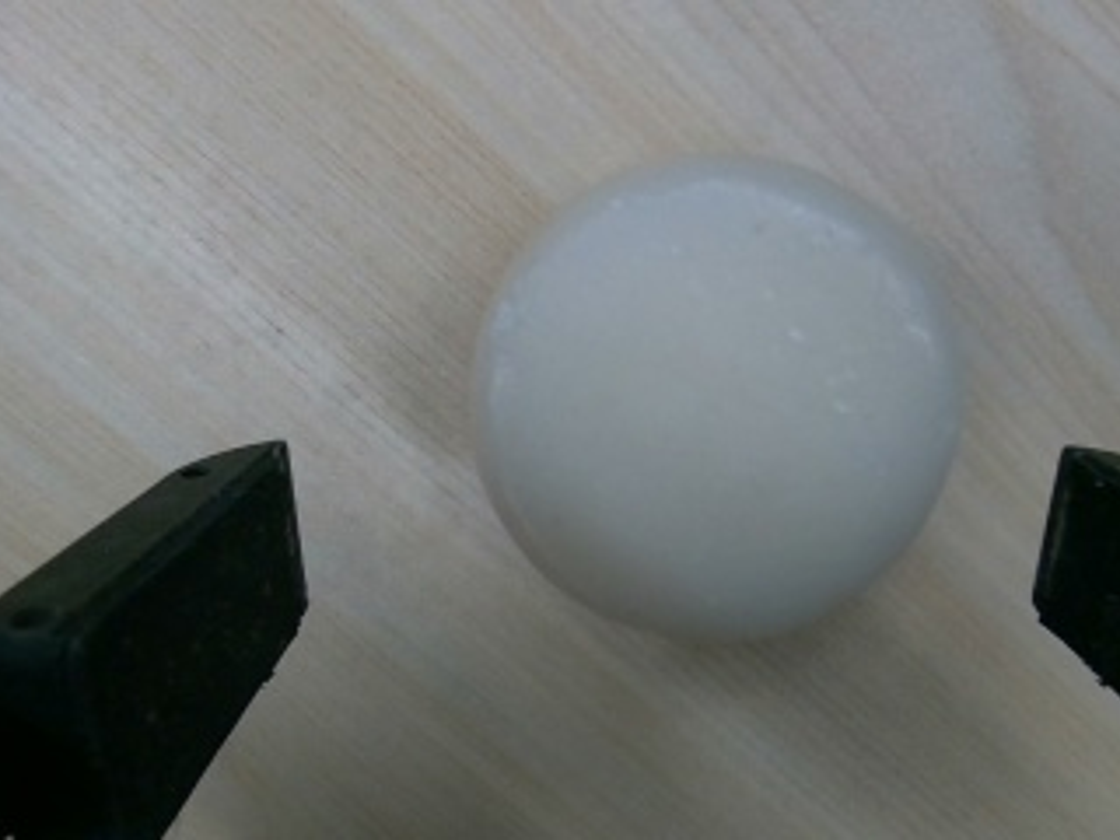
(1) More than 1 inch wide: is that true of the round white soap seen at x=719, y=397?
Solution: Yes
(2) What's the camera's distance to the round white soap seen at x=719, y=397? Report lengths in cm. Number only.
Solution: 9.4
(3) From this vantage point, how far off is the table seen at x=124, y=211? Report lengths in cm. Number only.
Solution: 12.8
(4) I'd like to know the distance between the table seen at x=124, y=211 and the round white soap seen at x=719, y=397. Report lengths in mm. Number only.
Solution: 106
